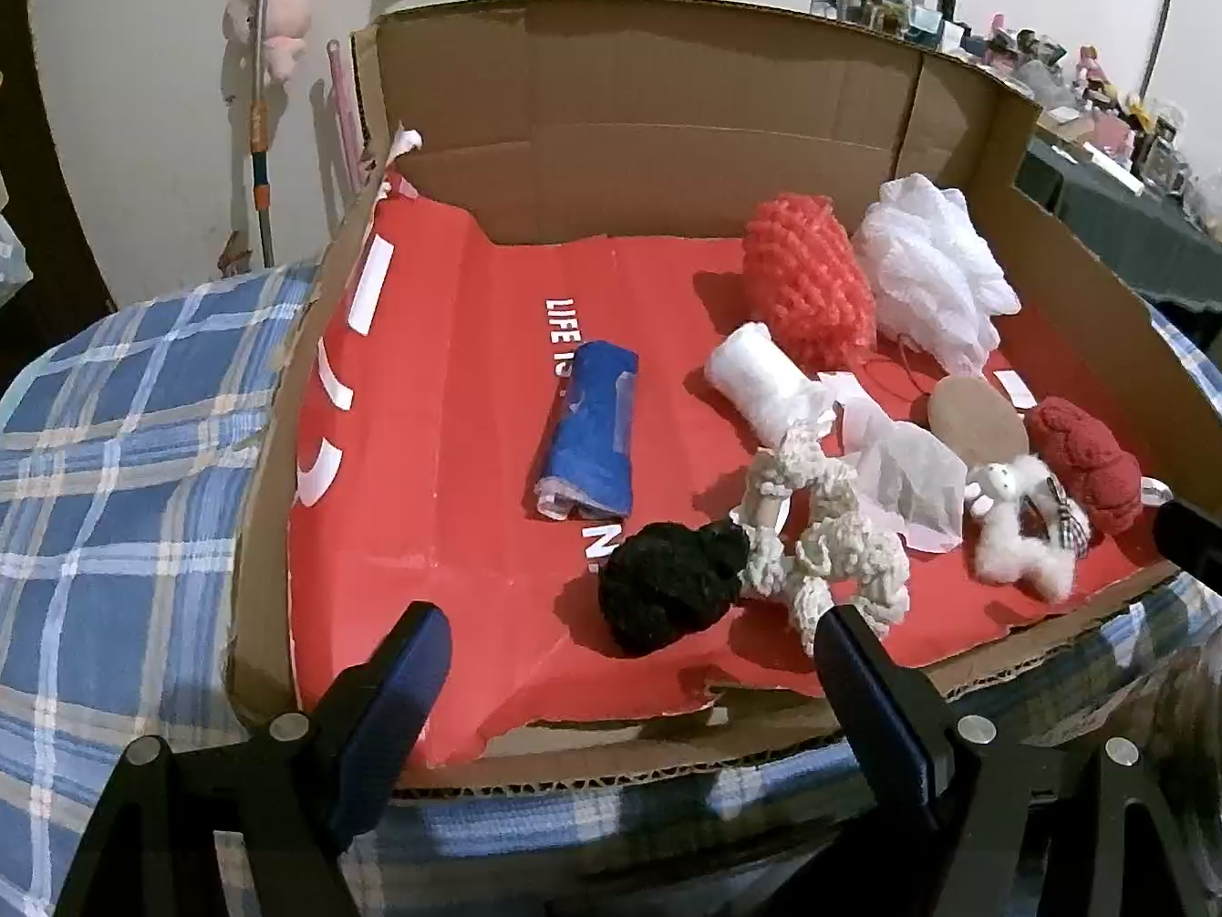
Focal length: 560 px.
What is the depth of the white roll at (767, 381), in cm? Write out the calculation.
True size ≈ 2.7 cm
Endpoints: (736, 409), (791, 362)
Size in pixels = √((791 − 736)² + (409 − 362)²) = 72 px
Depth = focal length × true size ÷ size in pixels = 560 × 2.7 ÷ 72 = 21.0 cm
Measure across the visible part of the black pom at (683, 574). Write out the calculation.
True size ≈ 4.2 cm
Endpoints: (600, 610), (748, 546)
Size in pixels = √((748 − 600)² + (610 − 546)²) = 161 px
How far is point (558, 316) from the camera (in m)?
0.246
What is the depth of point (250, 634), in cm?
8.6
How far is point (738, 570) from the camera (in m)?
0.144
